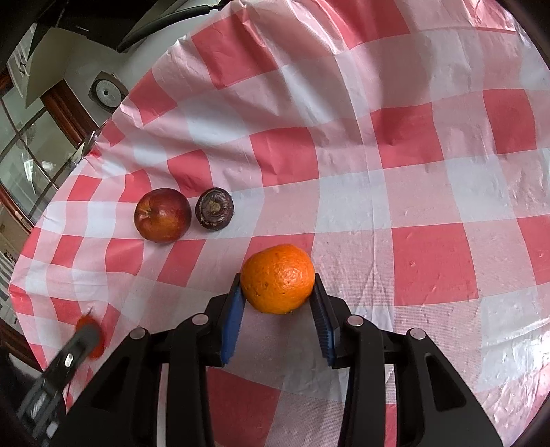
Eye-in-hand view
Prompt: If the orange near (277, 279) were picked up and set down at the apple, which way would it have moved across the image: left or right?
Response: left

Prompt: Quick check: is the orange near (277, 279) too wide for fingers that open to 2 cm? Yes or no?
Response: yes

Prompt: If the robot picked up the apple and carried it to the orange near (277, 279), would that object end up farther from the camera or closer to it than where it started?
Response: closer

